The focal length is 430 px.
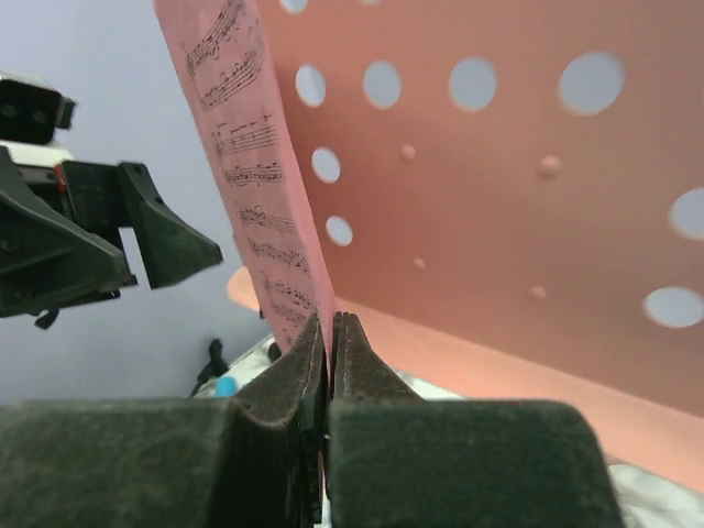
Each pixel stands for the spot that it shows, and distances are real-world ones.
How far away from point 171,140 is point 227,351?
18.40 inches

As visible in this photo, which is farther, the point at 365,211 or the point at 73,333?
the point at 73,333

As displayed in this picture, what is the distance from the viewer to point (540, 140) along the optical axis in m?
0.17

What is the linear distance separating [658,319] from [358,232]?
0.15 metres

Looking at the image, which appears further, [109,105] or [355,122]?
[109,105]

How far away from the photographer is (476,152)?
18.5 cm

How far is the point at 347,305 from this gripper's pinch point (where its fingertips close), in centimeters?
15.0

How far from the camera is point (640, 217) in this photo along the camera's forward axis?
6.32 inches

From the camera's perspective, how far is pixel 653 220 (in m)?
0.16

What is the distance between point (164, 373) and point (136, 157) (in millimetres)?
436

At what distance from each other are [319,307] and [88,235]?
0.17 metres

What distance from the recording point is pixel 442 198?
20.8 centimetres

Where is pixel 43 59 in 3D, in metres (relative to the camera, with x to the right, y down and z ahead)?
(-0.417, -0.277, 0.569)

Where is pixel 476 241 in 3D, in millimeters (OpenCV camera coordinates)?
(59, -12, 209)

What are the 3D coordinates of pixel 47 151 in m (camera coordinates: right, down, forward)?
(-0.224, -0.084, 0.310)

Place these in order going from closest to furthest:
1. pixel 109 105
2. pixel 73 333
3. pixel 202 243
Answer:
pixel 202 243
pixel 109 105
pixel 73 333

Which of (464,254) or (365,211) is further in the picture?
(365,211)

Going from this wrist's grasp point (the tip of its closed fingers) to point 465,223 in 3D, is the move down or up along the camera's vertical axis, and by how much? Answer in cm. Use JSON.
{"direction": "up", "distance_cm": 4.0}

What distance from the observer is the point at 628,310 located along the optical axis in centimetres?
18.3

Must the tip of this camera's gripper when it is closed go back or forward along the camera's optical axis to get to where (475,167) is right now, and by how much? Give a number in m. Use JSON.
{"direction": "forward", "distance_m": 0.040}

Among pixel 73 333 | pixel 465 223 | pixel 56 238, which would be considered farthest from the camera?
pixel 73 333

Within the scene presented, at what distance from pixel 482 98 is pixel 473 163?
1.09 inches

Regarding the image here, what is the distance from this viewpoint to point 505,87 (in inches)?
6.48

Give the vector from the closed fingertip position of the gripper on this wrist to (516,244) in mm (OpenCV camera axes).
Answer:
(80, -30, 49)

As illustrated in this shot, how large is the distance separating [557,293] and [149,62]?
704 millimetres

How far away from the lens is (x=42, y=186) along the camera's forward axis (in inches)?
11.23

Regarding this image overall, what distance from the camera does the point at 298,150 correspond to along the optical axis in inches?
9.70
